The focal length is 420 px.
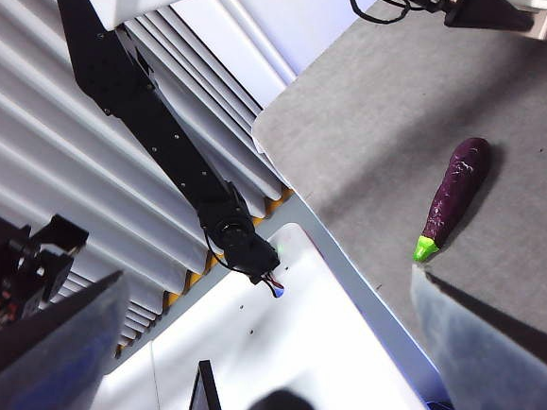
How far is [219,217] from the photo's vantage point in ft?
1.805

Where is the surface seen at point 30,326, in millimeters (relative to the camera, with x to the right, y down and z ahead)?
(-52, 26, 92)

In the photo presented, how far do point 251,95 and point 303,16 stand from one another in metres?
0.340

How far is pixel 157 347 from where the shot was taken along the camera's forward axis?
0.715 meters

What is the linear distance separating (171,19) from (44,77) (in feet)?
1.434

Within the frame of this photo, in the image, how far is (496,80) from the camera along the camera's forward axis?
58.3 cm

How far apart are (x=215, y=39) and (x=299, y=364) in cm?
122.5

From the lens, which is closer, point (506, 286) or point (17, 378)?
point (17, 378)

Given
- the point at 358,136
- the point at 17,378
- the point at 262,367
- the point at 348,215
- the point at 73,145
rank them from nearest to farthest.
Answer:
1. the point at 17,378
2. the point at 262,367
3. the point at 348,215
4. the point at 358,136
5. the point at 73,145

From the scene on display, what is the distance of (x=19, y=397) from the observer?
0.079 m

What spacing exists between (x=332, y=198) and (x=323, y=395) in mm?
283

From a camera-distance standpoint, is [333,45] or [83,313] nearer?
[83,313]

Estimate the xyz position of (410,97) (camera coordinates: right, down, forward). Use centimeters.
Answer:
(21.7, -17.0, 67.2)

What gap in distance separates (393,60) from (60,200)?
4.326ft

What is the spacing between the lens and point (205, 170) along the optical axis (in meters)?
0.503

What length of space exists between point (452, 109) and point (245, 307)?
41.6 centimetres

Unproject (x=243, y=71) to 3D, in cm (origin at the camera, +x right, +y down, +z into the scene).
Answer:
(-11.1, -49.1, 155.5)

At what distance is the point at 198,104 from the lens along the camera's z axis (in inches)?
61.99

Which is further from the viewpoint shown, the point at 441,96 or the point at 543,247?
the point at 441,96

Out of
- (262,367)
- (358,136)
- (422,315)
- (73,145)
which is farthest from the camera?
(73,145)

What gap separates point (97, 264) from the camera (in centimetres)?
172.2

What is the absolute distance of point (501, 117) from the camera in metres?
0.548

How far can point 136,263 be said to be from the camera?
180.4cm
